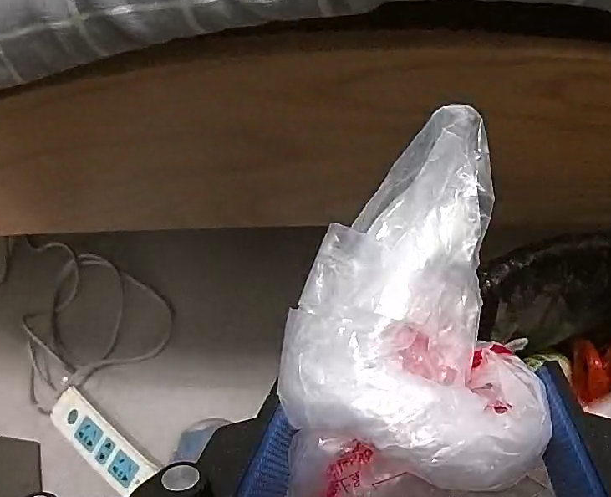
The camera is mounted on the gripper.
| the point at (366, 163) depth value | 28.3cm |
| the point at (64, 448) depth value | 58.8cm |
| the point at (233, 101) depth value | 24.2cm |
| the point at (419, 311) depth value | 9.3cm |
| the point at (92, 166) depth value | 30.6cm |
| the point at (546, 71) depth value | 20.0cm |
